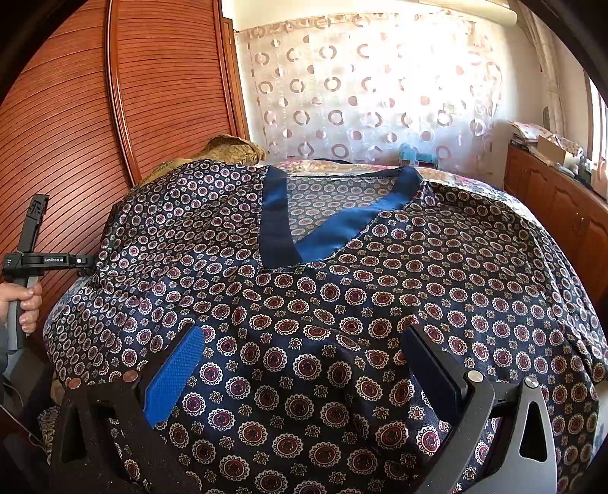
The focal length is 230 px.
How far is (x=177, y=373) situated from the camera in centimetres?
7.9

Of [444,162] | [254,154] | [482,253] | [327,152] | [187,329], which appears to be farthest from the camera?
[327,152]

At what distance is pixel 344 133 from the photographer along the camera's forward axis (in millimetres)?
1832

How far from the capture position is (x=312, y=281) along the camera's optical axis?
0.658 feet

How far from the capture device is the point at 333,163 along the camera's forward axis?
4.497 ft

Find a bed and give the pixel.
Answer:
[505, 197]

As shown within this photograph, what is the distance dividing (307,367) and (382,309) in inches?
2.82

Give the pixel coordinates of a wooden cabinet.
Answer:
(562, 212)

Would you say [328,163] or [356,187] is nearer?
[356,187]

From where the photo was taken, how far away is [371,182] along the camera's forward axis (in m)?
0.33

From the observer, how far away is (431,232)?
239 mm

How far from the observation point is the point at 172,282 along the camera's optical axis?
22.0 cm

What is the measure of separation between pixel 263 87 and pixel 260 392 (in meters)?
2.42

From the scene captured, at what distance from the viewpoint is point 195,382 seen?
128mm

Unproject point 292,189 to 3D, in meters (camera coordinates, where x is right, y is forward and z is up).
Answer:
(-0.016, 0.352, 0.110)

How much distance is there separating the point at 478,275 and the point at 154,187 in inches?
17.60

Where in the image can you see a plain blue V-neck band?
(326, 228)

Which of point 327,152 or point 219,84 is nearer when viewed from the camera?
point 219,84

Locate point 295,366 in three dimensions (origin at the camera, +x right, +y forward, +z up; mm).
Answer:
(-5, 136, -65)

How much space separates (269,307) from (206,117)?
1.20 meters
